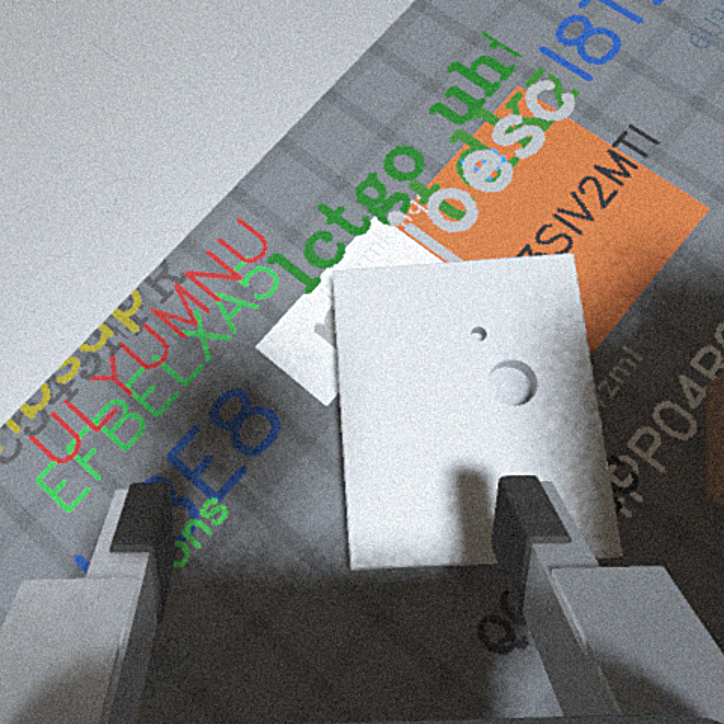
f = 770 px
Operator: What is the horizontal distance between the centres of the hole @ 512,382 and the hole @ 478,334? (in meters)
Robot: 0.018 m
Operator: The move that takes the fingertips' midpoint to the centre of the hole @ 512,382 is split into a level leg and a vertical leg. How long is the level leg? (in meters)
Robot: 0.067 m
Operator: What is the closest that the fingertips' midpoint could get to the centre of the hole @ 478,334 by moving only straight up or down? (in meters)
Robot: 0.072 m
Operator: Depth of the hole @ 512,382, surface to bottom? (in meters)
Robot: 0.008 m
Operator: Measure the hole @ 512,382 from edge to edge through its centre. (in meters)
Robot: 0.014 m
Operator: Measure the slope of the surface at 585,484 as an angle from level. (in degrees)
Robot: 0°
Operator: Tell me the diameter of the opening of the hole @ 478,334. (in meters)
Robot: 0.005 m
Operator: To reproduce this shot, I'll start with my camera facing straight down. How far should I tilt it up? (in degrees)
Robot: 17°
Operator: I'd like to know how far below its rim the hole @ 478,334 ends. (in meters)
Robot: 0.006 m
